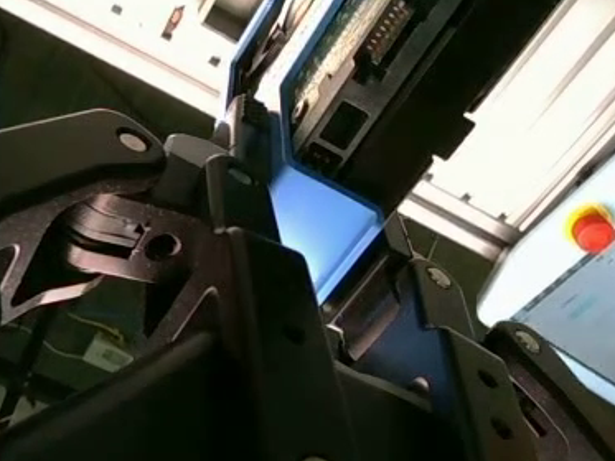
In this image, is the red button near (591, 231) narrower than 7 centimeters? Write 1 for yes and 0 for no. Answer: 1
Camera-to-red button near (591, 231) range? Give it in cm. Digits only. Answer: 49.8
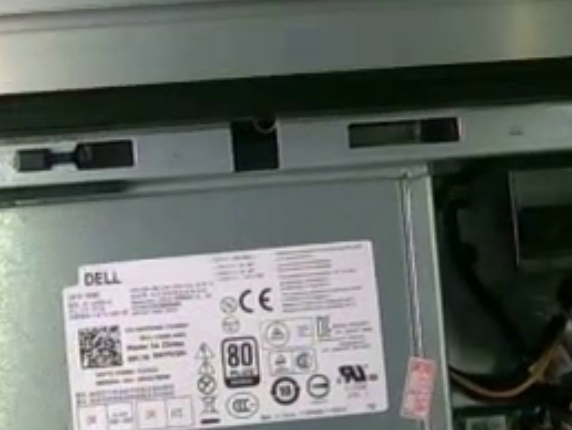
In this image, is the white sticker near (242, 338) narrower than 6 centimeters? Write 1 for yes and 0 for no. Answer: 1
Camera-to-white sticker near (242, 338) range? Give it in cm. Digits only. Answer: 21.5
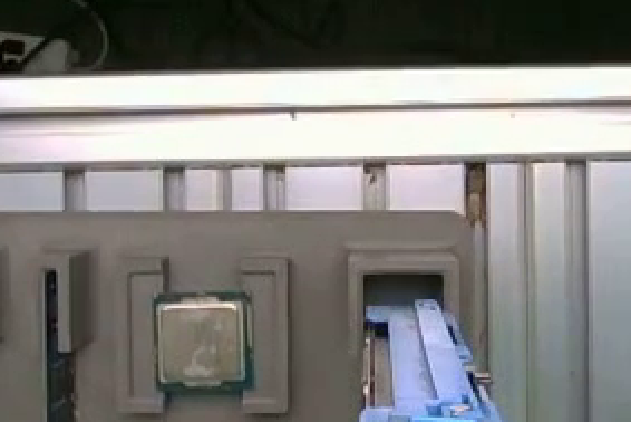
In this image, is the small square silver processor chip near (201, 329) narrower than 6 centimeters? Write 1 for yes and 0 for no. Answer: 1
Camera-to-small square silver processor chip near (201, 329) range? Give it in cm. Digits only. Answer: 32.8
